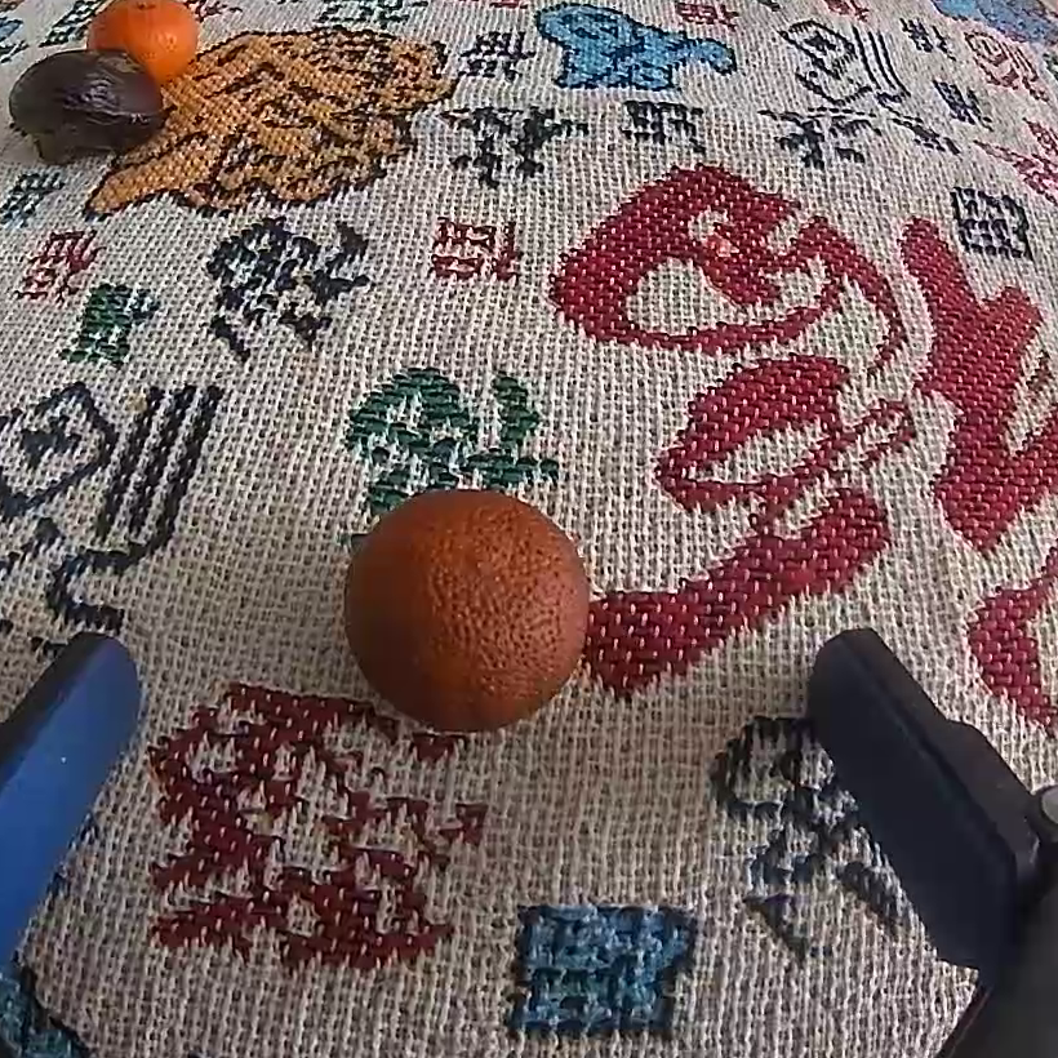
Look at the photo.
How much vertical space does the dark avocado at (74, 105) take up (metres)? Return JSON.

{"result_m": 0.028}

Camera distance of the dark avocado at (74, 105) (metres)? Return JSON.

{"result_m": 0.163}

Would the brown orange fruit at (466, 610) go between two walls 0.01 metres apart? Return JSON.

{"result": false}

